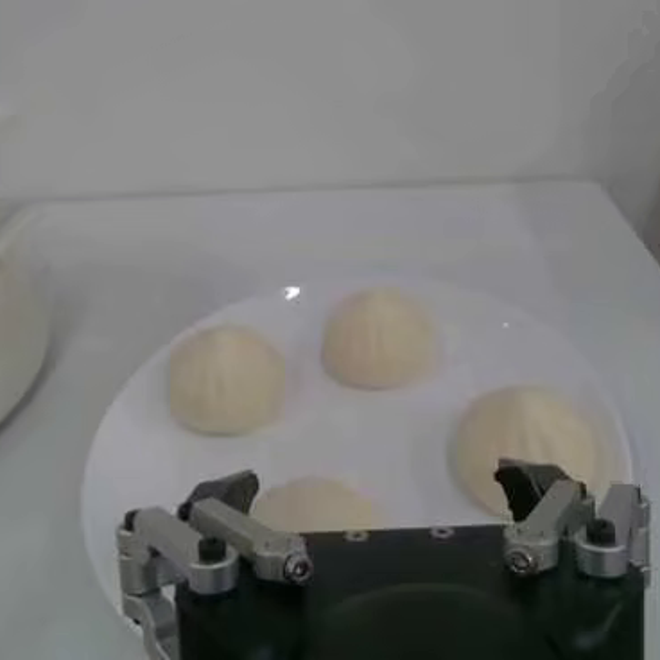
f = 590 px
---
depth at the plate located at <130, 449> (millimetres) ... 364
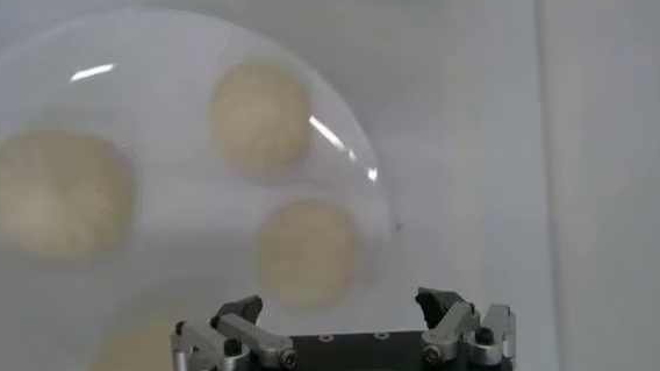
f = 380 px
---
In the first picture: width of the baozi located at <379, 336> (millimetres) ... 85
